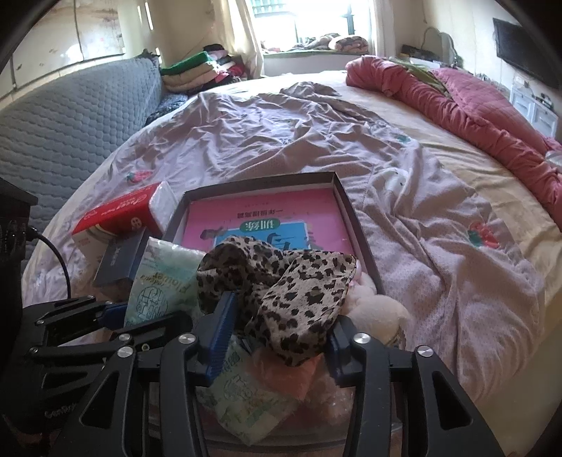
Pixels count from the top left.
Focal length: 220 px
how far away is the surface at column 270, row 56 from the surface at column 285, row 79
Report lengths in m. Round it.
~1.57 m
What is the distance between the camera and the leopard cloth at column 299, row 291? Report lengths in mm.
~105 mm
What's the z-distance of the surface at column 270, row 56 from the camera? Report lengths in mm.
~2010 mm
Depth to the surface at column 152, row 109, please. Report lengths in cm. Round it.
~113 cm
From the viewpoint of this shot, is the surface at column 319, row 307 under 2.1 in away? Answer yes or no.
No
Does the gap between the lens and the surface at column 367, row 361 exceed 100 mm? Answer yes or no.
No
